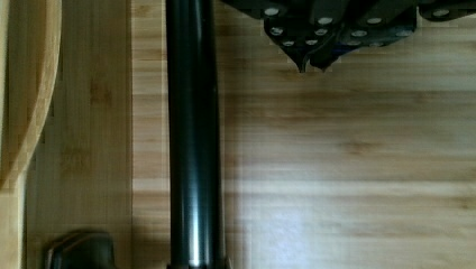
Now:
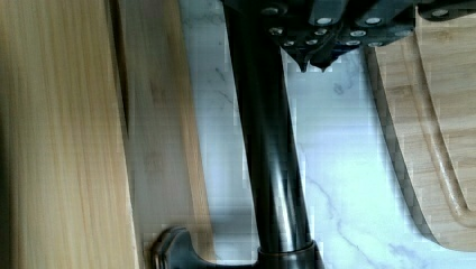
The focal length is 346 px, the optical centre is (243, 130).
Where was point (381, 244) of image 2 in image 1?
out of view
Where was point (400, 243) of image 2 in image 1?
out of view
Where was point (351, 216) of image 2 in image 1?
out of view
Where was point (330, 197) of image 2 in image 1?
out of view
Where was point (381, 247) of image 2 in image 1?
out of view
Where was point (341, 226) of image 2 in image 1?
out of view
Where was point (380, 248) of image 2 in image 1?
out of view
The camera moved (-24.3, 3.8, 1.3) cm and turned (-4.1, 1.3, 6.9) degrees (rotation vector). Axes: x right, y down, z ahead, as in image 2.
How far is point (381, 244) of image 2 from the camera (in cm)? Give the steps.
In image 1: out of view, so can't triangulate
Estimated depth ≈ 22.3 cm
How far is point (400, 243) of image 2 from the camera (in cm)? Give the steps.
In image 1: out of view, so can't triangulate
Estimated depth ≈ 22.2 cm
